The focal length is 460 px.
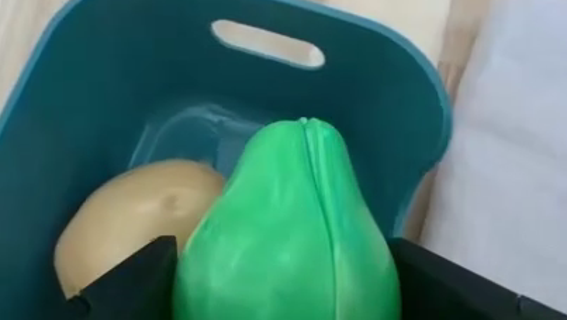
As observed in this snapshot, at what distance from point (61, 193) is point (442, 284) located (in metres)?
0.11

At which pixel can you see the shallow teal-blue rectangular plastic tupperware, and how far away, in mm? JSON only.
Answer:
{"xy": [387, 59], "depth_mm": 120}

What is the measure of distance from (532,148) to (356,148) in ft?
0.18

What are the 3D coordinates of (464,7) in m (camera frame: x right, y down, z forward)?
(0.068, -0.058, 0.181)

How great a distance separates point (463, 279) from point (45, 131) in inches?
4.37

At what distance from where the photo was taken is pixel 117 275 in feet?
0.26

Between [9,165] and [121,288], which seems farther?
[9,165]

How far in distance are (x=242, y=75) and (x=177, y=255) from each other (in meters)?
0.08

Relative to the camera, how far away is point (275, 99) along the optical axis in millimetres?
158

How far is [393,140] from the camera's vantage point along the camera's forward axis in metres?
0.14

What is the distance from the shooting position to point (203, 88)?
162 millimetres

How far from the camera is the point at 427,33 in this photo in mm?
178

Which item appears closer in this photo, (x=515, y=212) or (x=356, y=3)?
(x=515, y=212)

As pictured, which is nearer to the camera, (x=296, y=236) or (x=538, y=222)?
(x=296, y=236)

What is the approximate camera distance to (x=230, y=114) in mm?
165

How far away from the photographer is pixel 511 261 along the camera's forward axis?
0.466 feet

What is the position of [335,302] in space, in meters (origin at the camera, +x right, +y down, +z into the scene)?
(0.009, 0.024, 0.078)

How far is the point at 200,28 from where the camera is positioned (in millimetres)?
135
